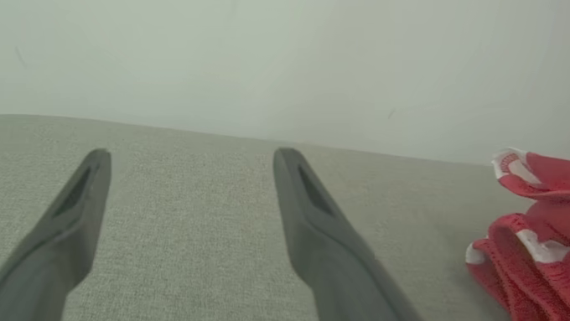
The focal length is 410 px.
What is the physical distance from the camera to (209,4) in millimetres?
577

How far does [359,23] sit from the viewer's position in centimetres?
62.4

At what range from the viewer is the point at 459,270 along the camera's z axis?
33.8cm

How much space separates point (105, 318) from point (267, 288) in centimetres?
10.6

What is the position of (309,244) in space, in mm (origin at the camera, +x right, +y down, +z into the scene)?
(5, 17, 88)

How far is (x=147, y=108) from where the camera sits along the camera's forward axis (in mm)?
628

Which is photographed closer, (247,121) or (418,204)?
(418,204)

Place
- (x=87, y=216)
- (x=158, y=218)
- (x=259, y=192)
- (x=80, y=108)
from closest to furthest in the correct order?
(x=87, y=216), (x=158, y=218), (x=259, y=192), (x=80, y=108)

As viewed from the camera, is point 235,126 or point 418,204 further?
point 235,126

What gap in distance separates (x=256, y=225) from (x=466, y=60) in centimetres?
49.7

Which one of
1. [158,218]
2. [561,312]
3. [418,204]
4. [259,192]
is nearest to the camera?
[561,312]

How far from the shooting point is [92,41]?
568 millimetres

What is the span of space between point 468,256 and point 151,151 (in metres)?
0.293

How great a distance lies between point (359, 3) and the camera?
2.010 feet

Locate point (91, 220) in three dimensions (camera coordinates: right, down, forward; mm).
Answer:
(-41, 13, 82)

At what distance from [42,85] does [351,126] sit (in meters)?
0.508

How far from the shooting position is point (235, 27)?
0.597 m

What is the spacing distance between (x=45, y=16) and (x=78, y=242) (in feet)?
1.994

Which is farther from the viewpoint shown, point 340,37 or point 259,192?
point 340,37

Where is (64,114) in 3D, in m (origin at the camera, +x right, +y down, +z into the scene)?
(-0.360, -0.077, 0.607)

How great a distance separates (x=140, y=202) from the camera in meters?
0.323

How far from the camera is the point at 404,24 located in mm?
637

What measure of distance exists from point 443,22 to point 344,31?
0.143m
